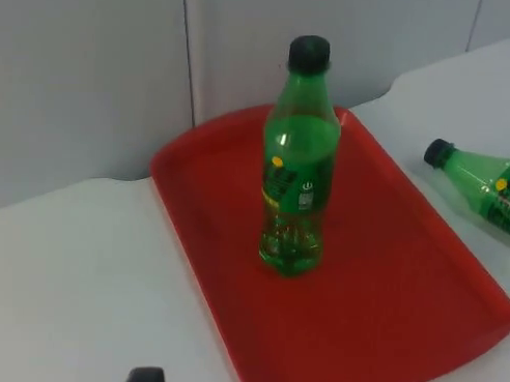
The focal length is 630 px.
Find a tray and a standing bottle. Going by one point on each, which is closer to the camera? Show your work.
Tray: at (386, 307), depth ~ 59.0 cm
Standing bottle: at (296, 173), depth ~ 51.1 cm
Depths: 51.1 < 59.0
Closer: standing bottle
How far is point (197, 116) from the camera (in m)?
0.737
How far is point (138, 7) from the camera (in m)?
0.609
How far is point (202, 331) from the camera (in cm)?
58.7
